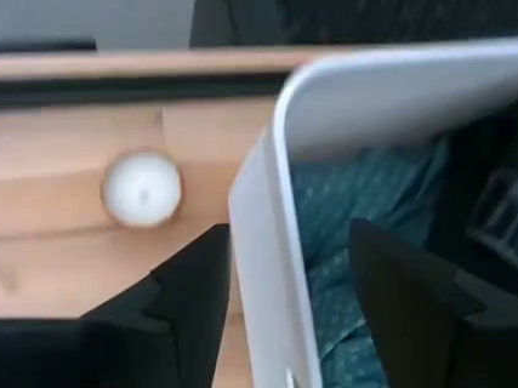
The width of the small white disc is 0.056 m.
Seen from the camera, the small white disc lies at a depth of 0.282 m.
